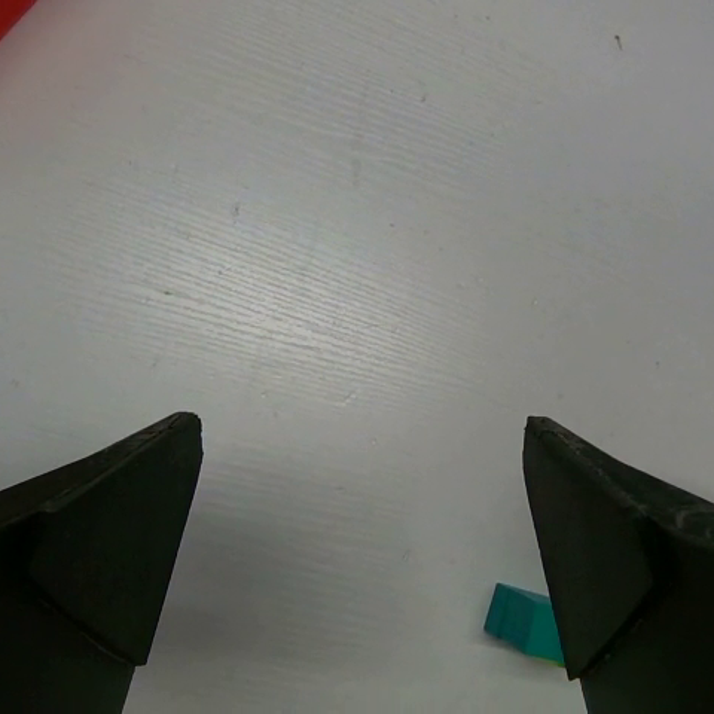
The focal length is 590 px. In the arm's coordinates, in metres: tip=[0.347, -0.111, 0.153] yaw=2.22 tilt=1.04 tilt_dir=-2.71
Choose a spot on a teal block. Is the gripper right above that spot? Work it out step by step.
Teal block: pixel (518, 613)
Where the gripper would land: (272, 430)
Error right in the picture ≈ 0.120 m
Error up in the picture ≈ -0.090 m
Picture right, in the arm's axes = (cos(yaw), sin(yaw)) = (cos(2.22), sin(2.22)) = (-0.605, 0.797)
Picture up, in the arm's axes = (-sin(yaw), cos(yaw)) = (-0.797, -0.605)
Move = error right × picture right + error up × picture up = 0.120 × (-0.605, 0.797) + (-0.090) × (-0.797, -0.605) = (-0.001, 0.150) m
Target = tip + move = (0.347, -0.111) + (-0.001, 0.150) = (0.346, 0.039) m
Distance to move = √((-0.001)² + 0.150²) = 0.150 m
Lined up (within 0.02 m)? 0.150 ≥ 0.02, so no
